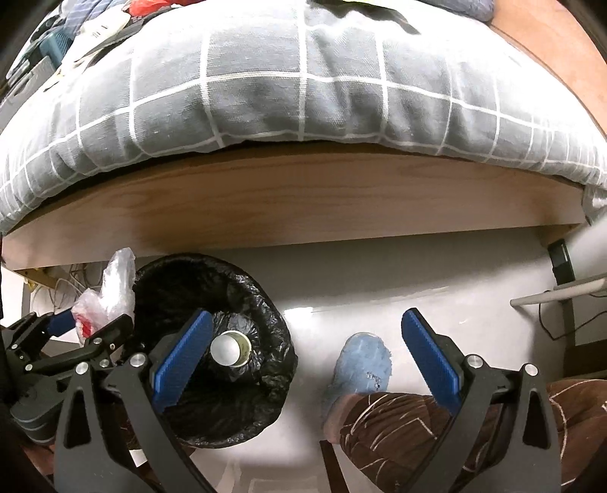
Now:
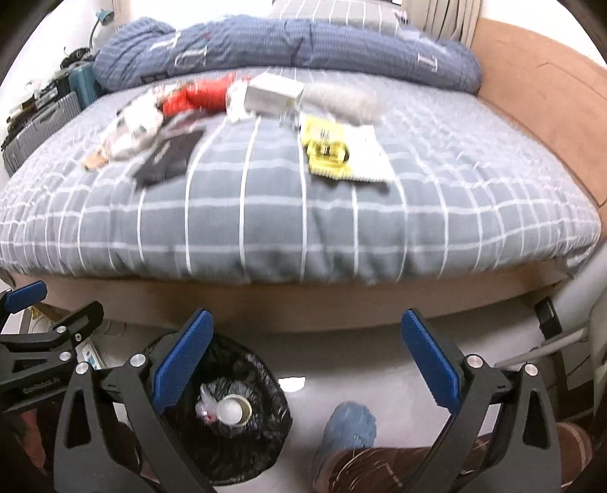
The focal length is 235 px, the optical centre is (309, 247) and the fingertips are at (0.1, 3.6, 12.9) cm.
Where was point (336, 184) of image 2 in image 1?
[343, 9]
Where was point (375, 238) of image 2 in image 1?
[410, 73]
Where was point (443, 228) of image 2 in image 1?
[492, 90]
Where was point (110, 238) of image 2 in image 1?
[51, 138]
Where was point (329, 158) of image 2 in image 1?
out of view
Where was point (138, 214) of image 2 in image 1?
[80, 93]
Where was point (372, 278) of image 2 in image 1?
[408, 136]
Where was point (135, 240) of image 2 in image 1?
[74, 124]
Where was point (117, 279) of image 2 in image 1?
[69, 193]
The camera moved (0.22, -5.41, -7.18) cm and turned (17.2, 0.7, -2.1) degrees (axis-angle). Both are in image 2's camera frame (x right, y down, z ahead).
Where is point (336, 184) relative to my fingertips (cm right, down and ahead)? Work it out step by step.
Same point in image 1: (343, 9)
Lens distortion: too large to triangulate
Estimated depth ≈ 19.4 cm
Right of the camera ≈ 2.3 cm
Down from the camera ≈ -5.4 cm
Offset = (right, down, depth) − fingertips = (2.3, -5.4, 19.4) − (0.1, 3.6, 12.9) = (2.2, -9.0, 6.5) cm
Between the fingers? no
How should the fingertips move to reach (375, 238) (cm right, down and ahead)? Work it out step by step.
Same point in image 1: (410, 73)
Lens distortion: too large to triangulate
Estimated depth ≈ 19.1 cm
Right of the camera = (x − centre x) × depth / focal length = (375 − 309) × 19.1 / 235 = 5.4 cm
Down from the camera = (y − centre y) × depth / focal length = (238 − 247) × 19.1 / 235 = -0.7 cm
Offset = (right, down, depth) − fingertips = (5.4, -0.7, 19.1) − (0.1, 3.6, 12.9) = (5.3, -4.3, 6.2) cm
Between the fingers? no
